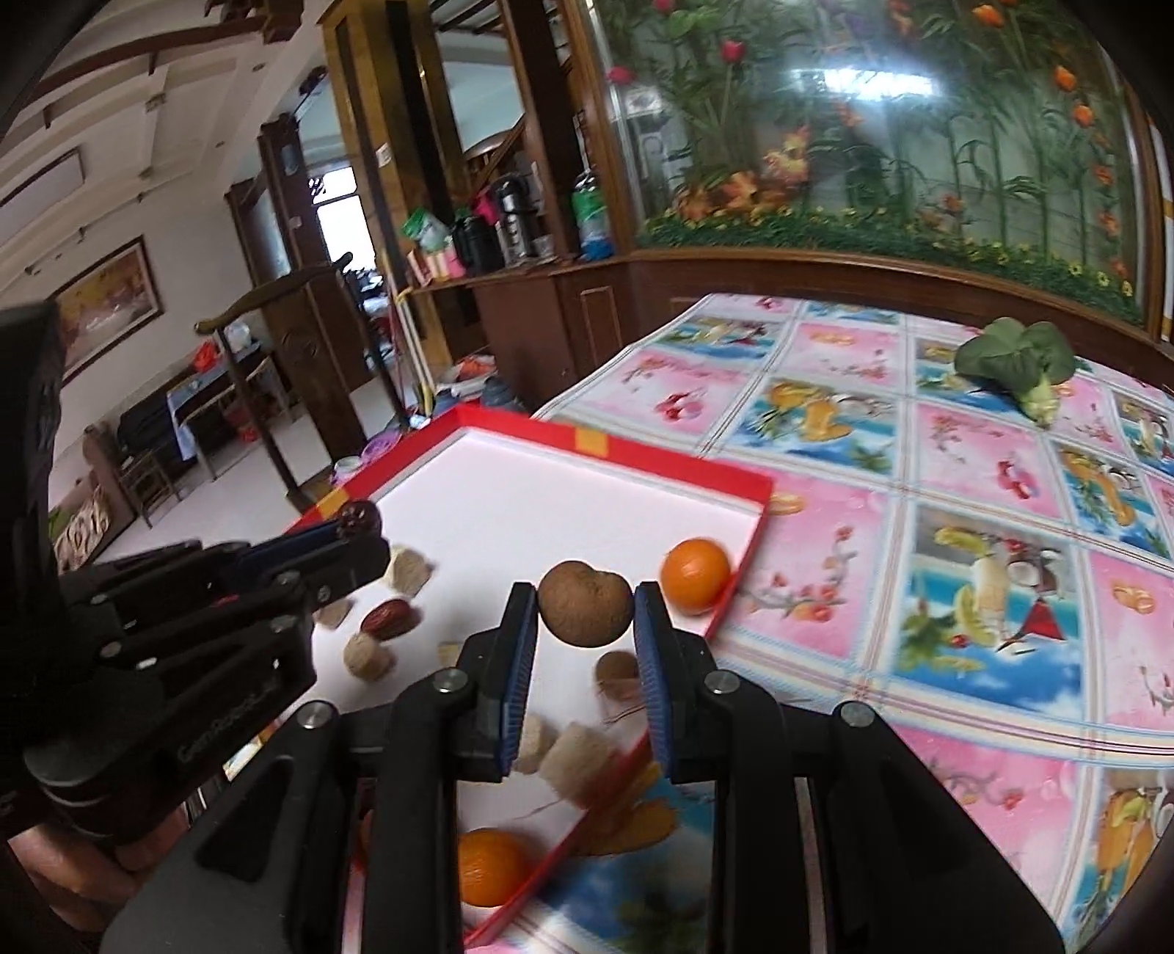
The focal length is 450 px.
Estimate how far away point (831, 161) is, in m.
0.849
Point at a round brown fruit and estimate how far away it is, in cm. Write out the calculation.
Pixel: (585, 604)
Endpoints: (537, 590), (630, 623)
Size in pixels = √((630 - 537)² + (623 - 590)²) = 99 px
Physical size ≈ 2.5 cm
Depth = focal length · physical size / size in pixels = 450 · 2.5 / 99 = 11.4 cm
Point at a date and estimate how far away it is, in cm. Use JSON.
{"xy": [391, 618], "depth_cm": 20.9}
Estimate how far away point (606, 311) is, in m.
1.444
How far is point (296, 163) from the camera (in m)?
2.285
